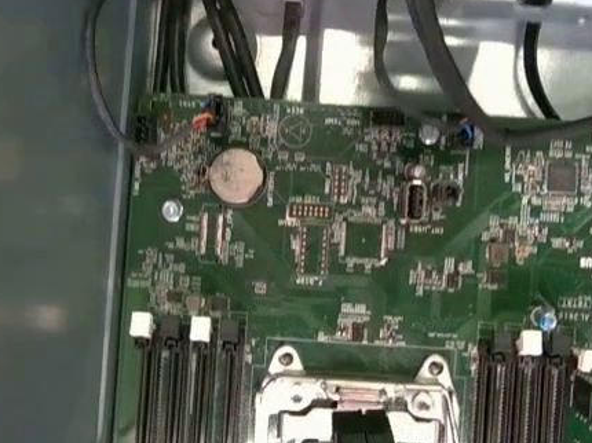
### At what distance from the camera does the motherboard at pixel (361, 248) appear?
20.4 cm.

### What's the range from the camera to pixel (326, 304)?
20.5 cm.

### Out of pixel (472, 402) and pixel (87, 119), which one is the farther away?
Pixel (472, 402).

### Tell me how far into the scene pixel (329, 285) sits, measured from the camera.
20.5 cm.

### Could you estimate how far pixel (37, 168) is from the camera?
14.8 cm.

### Depth to pixel (488, 134), please.
18.0 cm.

### Where along the depth axis is pixel (379, 230), counting from the camera?
20.4 cm.

### Measure the motherboard at pixel (361, 248) to pixel (329, 285), straight line.
1.8 cm.

